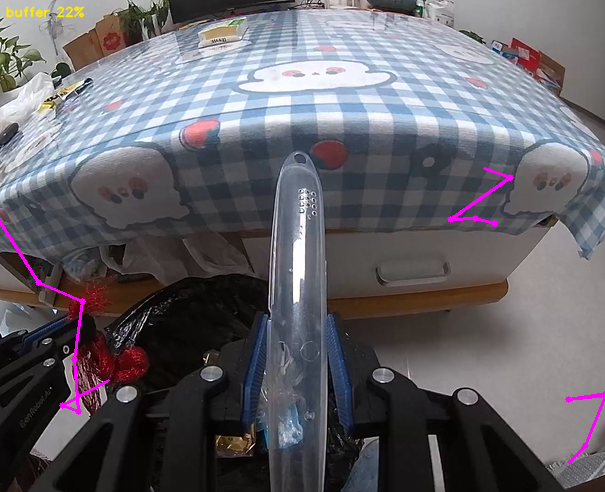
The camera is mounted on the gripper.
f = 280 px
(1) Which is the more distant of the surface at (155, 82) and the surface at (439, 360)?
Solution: The surface at (439, 360)
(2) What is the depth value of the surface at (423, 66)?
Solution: 215 mm
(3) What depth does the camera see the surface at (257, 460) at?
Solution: 328 mm
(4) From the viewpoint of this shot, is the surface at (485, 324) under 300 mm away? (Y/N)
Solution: N
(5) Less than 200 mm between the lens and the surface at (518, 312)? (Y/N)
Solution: N
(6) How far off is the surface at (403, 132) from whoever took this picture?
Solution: 149 mm
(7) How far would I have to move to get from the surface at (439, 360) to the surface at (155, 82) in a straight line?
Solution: 644 mm
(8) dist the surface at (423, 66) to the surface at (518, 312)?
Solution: 610 mm
